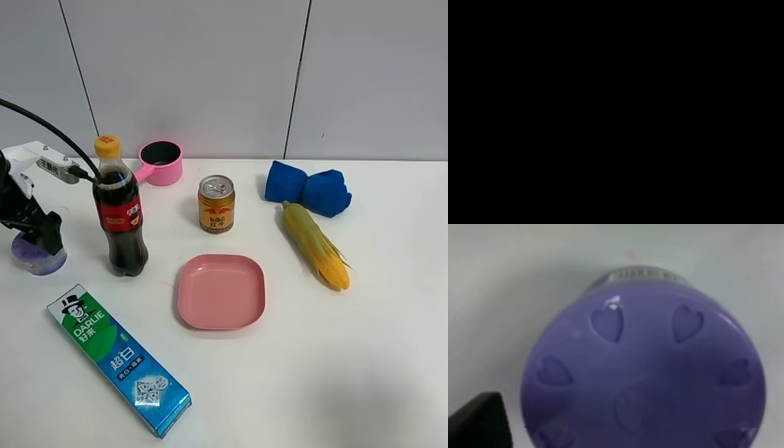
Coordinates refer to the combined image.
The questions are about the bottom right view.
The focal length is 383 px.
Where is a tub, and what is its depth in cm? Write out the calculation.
Position in the image: (644, 366)
Edges: (528, 357), (758, 357)
Apparent span = 758 - 528 = 230 px
Actual span ≈ 6.8 cm
Depth = focal length * actual span / apparent span = 383 * 6.8 / 230 = 11.3 cm
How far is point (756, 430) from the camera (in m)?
0.121
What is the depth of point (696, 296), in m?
0.109
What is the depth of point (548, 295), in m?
0.166
